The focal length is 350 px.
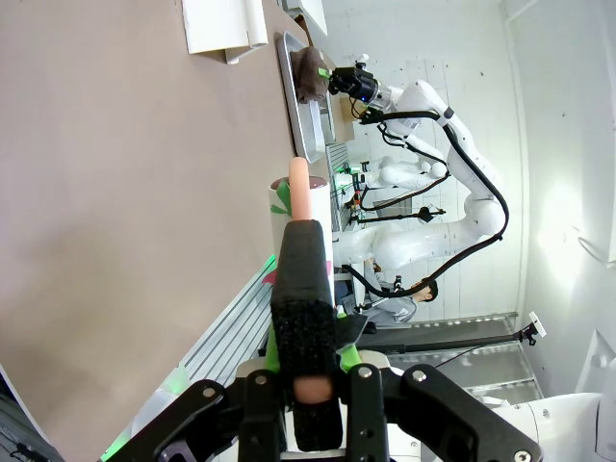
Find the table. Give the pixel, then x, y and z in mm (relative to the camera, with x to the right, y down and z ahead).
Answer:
(125,192), at (-180, -53, 294)

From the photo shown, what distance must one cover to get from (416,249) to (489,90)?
3.63m

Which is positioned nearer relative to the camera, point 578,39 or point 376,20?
point 578,39

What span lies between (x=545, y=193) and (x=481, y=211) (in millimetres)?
3029

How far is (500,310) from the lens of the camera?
431.6 centimetres

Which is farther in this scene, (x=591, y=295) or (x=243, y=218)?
(x=591, y=295)

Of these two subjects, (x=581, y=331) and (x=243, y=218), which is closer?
(x=243, y=218)

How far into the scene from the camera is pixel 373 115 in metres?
0.94

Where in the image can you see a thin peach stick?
(300, 189)

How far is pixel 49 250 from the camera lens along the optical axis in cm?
20.7

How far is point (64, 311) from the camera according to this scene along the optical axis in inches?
8.52

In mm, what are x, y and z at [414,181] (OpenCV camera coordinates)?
(650, -442, 2179)

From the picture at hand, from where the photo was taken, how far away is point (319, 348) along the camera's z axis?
4.04 inches

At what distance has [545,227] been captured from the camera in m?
3.20

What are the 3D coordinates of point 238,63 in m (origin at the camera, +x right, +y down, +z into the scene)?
(-0.136, -0.331, 0.550)

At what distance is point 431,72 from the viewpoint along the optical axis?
365.3cm

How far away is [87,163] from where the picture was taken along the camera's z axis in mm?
246

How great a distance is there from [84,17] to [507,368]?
4.26m

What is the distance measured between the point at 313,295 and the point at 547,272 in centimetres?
400.4
